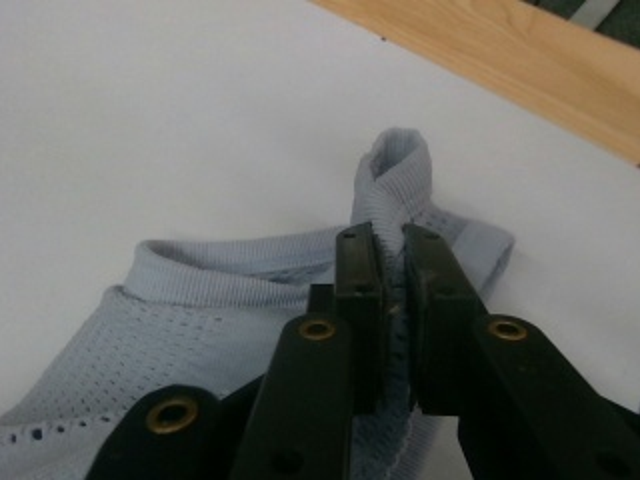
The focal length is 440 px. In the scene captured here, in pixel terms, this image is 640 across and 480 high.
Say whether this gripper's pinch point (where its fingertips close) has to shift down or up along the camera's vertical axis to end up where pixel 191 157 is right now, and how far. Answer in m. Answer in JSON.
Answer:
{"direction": "up", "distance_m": 0.040}

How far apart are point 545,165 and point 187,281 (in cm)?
14.5

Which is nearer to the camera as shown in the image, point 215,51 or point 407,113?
point 407,113

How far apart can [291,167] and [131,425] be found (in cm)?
13.2

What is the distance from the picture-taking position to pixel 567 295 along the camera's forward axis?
0.146 meters

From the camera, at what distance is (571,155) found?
17.4 centimetres

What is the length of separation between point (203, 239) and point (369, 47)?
123 millimetres

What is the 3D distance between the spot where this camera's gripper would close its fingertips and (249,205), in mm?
73

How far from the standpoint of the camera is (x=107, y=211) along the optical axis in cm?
17.1

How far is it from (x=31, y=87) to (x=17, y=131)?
0.027 metres

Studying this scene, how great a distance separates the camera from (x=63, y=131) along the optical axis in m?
0.191

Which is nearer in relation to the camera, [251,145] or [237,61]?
[251,145]

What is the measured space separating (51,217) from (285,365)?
0.483 ft

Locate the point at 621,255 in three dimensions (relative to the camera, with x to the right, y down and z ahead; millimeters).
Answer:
(110, 6, 153)

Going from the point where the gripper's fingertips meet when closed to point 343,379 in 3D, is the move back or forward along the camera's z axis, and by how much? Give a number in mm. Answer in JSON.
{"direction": "back", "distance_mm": 52}

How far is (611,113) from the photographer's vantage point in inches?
8.21

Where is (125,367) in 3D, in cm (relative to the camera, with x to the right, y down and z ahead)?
(-4.4, 2.9, 10.1)

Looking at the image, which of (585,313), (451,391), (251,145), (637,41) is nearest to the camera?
(451,391)

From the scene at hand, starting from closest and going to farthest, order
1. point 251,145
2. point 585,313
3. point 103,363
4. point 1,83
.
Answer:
point 103,363 → point 585,313 → point 251,145 → point 1,83

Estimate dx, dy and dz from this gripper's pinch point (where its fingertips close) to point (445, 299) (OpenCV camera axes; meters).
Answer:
(0.006, 0.004, -0.038)

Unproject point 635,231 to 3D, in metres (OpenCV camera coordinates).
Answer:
(0.119, -0.003, 0.157)

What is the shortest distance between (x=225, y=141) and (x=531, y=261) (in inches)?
5.10

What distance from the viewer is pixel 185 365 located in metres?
0.101

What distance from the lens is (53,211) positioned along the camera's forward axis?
0.172m

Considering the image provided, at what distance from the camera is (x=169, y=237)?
0.164 m

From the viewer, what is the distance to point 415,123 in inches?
7.29

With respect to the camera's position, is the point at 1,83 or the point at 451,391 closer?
the point at 451,391
